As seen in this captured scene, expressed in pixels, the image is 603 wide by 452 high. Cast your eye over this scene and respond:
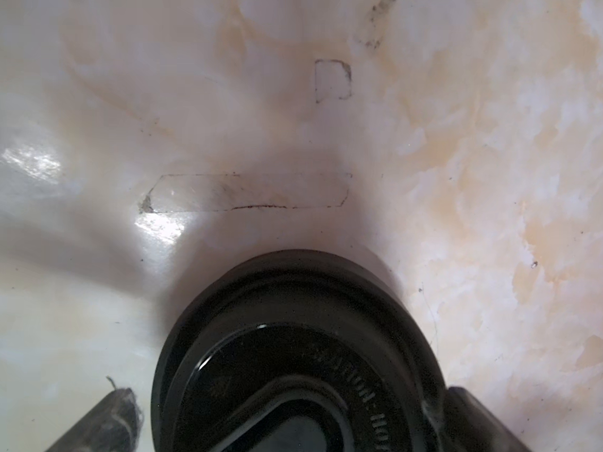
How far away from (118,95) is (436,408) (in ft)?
0.383

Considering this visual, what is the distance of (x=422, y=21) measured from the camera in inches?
4.29

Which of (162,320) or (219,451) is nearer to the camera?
(219,451)

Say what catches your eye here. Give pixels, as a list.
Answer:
- top lid (299, 336)

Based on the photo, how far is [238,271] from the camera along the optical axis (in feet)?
0.396

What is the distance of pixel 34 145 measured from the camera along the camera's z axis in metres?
0.089

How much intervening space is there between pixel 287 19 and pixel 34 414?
0.152m

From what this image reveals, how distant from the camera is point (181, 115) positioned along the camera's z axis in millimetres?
98

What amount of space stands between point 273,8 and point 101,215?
0.074 m

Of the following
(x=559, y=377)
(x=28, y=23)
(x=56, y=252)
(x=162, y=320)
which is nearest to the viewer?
(x=28, y=23)

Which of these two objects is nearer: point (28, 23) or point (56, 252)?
point (28, 23)

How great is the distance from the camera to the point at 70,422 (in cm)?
13.3

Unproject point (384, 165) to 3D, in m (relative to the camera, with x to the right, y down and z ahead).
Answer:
(0.029, -0.020, 0.128)

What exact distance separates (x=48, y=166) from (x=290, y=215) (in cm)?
7.3

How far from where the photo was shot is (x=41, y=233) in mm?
99

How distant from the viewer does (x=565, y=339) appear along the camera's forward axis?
22.9cm

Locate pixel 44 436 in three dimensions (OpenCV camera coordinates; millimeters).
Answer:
(-97, 74, 133)

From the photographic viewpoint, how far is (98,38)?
8.3 centimetres
